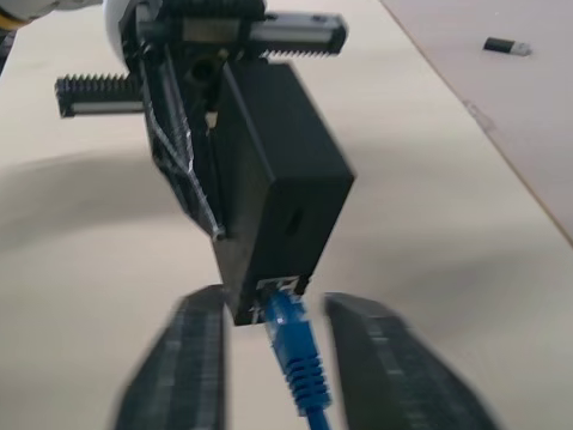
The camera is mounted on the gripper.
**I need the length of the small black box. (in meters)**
~0.056m.

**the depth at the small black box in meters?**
~0.095m.

